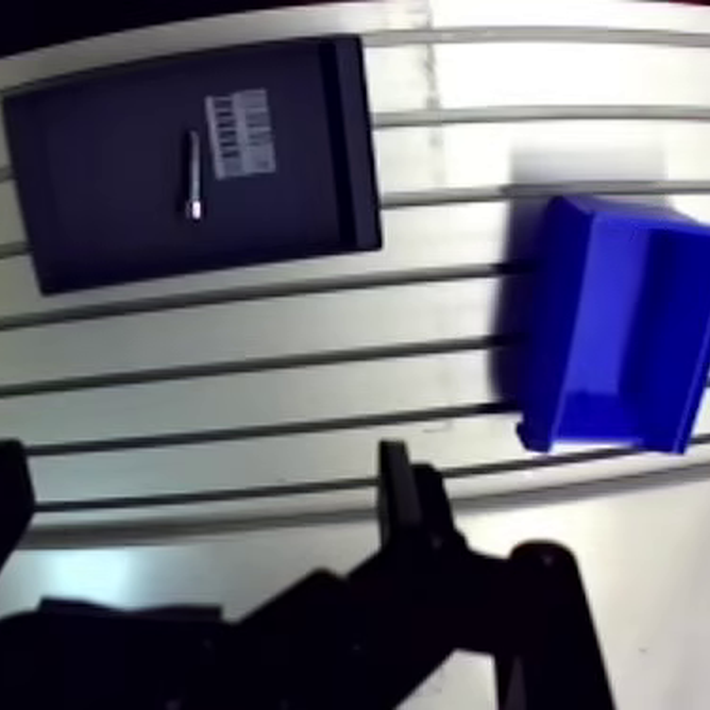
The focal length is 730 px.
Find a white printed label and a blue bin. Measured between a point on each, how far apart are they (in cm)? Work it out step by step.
White printed label: pixel (240, 136), depth ≈ 40.5 cm
Blue bin: pixel (637, 267), depth ≈ 45.1 cm
Difference in the image plane ≈ 26.7 cm
Depth difference = 45.1 − 40.5 = 4.6 cm
Total distance = √(difference in the image plane² + depth difference²) = √(26.7² + 4.6²) = 27.1 cm
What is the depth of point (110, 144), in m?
0.40
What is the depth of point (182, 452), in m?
0.50
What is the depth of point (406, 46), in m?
0.39
